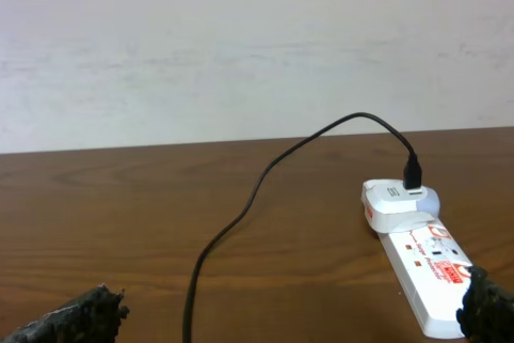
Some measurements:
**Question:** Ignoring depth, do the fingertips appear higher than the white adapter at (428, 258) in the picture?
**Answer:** Nope.

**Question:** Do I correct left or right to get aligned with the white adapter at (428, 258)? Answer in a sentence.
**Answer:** To center on the white adapter at (428, 258), the arm must translate right.

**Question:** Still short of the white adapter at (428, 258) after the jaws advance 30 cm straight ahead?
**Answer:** nope

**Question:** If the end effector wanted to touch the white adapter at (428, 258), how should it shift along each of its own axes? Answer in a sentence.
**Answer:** The gripper should go 13.1 cm right, 11.3 cm down and 18.7 cm forward.

